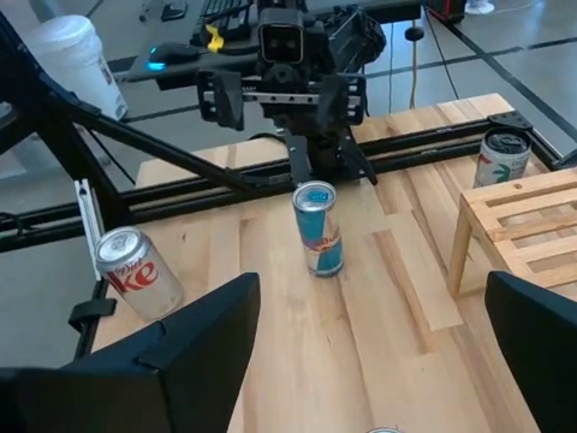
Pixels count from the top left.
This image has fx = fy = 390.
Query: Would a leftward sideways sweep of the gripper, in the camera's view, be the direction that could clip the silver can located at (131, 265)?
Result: yes
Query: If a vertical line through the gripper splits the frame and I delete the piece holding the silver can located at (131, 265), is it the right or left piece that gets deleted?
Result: left
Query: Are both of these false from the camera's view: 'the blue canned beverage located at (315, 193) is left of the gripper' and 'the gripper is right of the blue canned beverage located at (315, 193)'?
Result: no
